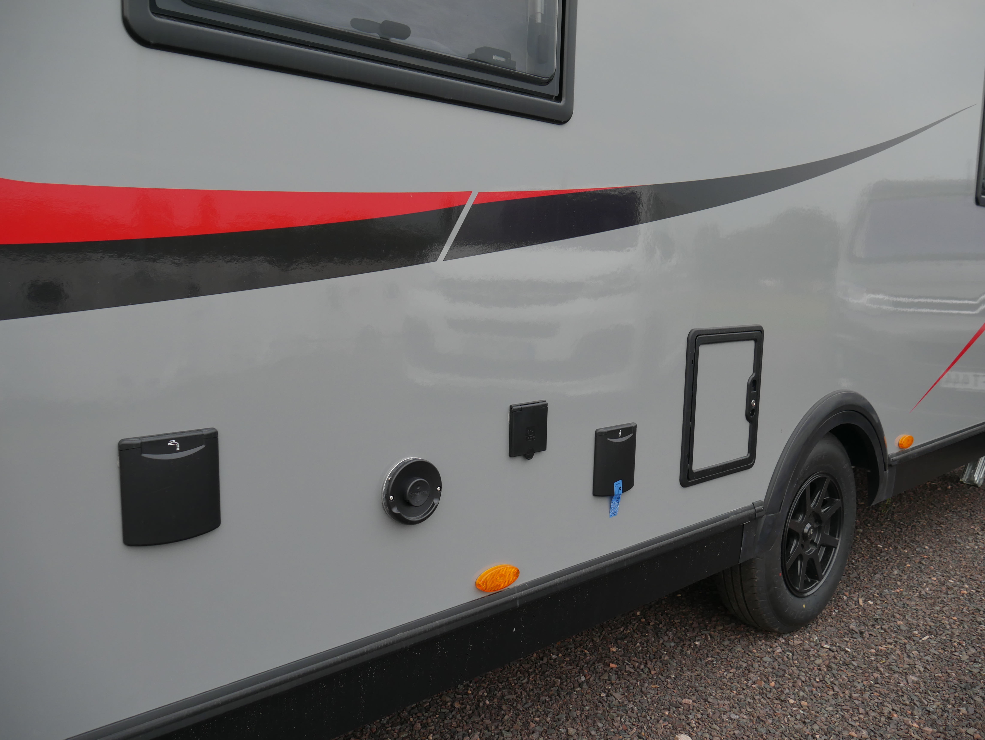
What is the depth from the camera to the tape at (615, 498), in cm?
169.1
